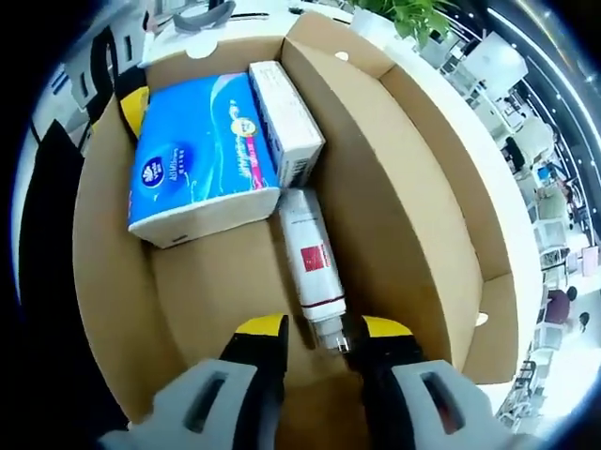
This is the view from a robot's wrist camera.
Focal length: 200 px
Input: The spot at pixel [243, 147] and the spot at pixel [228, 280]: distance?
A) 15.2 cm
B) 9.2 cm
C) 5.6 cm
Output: B
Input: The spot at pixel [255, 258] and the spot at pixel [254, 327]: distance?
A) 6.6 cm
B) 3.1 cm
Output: A
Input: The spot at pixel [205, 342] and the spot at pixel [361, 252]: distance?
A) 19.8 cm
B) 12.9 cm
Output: B
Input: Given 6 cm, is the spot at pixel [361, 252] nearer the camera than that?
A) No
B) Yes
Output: A
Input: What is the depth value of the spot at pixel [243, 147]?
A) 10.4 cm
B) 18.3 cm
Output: A
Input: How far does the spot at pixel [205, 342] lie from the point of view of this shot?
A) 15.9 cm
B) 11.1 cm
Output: B
